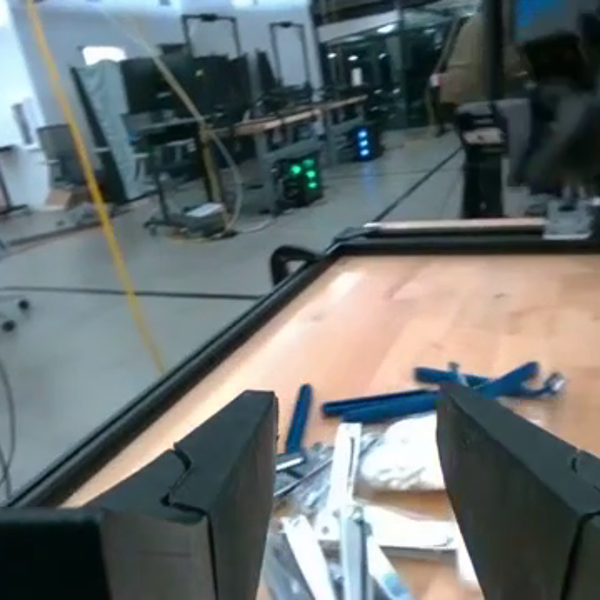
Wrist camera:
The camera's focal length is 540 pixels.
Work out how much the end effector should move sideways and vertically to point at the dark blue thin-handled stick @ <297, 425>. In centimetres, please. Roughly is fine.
2cm left and 17cm down, roughly.
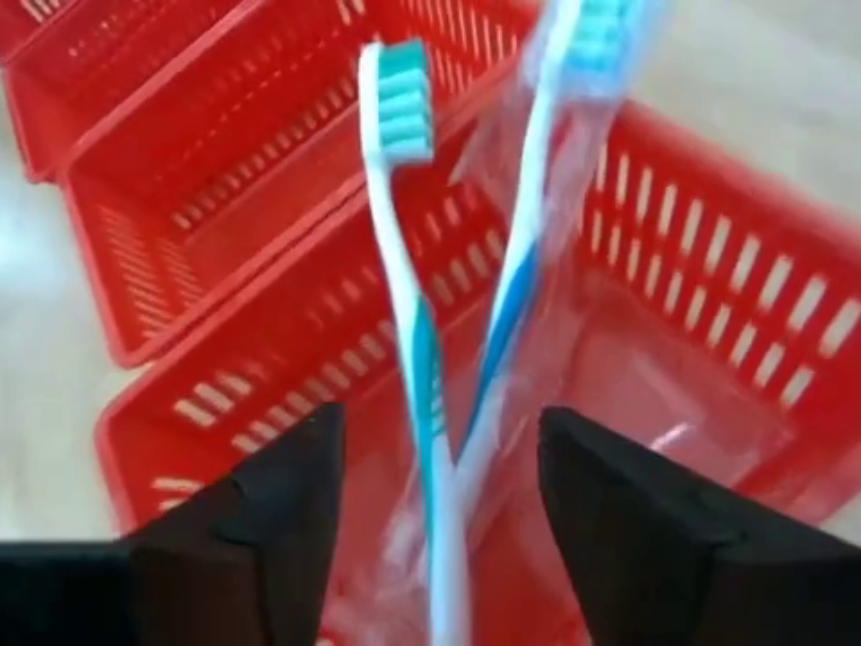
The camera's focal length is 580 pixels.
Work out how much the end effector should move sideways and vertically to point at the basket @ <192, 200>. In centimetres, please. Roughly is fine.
9cm left and 2cm up, roughly.
